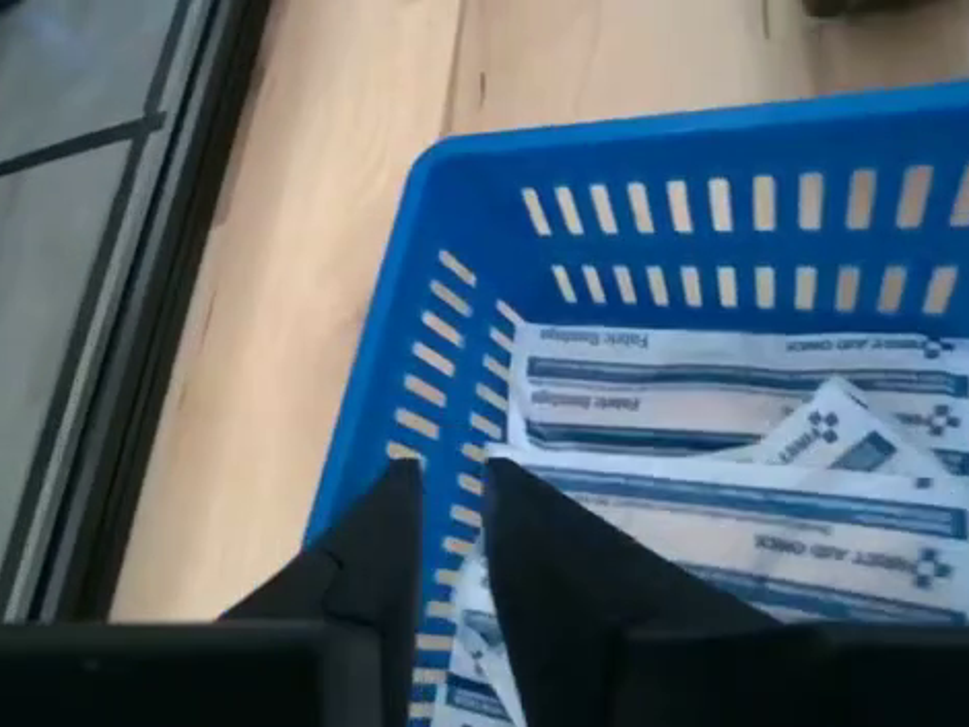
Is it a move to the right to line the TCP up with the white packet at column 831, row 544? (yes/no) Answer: Yes
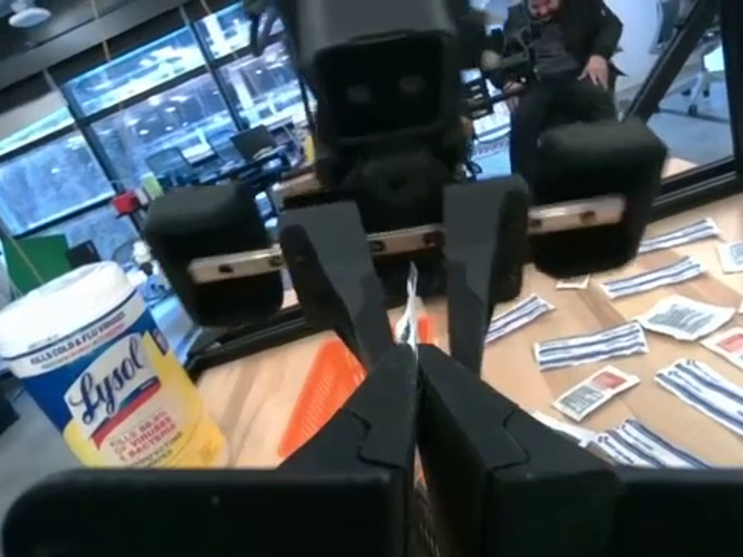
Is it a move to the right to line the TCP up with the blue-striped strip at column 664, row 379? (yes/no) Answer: Yes
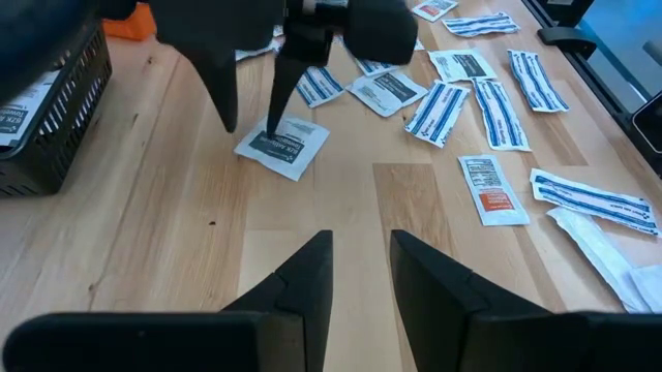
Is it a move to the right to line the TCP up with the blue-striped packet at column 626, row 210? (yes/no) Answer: Yes
